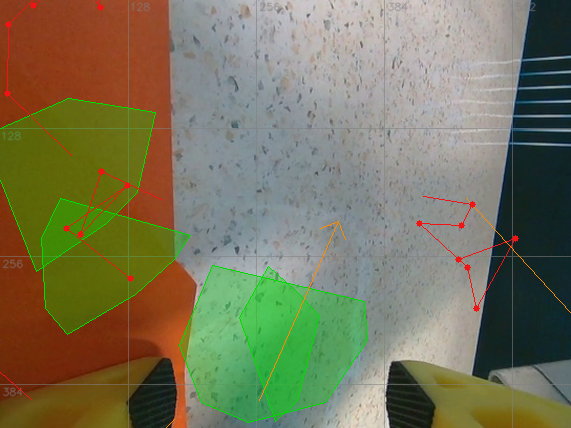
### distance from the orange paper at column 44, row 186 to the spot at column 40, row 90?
1.6 centimetres

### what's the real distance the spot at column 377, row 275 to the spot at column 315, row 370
6.5 centimetres

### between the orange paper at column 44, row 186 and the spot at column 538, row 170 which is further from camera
The spot at column 538, row 170

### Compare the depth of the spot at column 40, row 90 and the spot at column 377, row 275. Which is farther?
The spot at column 377, row 275

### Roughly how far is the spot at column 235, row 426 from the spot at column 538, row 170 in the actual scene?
57.8 centimetres

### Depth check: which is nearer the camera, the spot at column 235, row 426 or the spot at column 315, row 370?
The spot at column 235, row 426

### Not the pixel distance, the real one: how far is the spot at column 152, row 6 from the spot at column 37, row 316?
6.6 centimetres

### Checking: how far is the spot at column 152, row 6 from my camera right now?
8.6 centimetres

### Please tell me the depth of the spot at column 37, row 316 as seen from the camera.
7.2 centimetres

